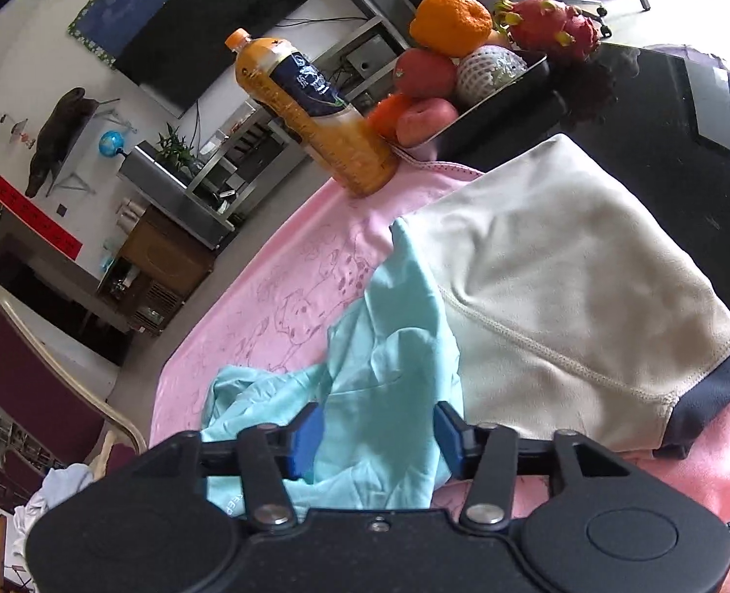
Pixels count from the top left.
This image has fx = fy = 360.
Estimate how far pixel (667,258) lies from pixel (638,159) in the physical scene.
about 14.4 cm
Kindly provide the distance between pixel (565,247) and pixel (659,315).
about 7.7 cm
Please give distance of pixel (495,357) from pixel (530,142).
about 25.8 cm
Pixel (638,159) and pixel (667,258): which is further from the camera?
pixel (638,159)
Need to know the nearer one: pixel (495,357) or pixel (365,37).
pixel (495,357)
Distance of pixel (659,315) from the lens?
about 13.6 cm
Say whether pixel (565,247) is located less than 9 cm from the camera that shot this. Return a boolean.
false
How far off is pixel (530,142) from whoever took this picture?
about 32.7 cm
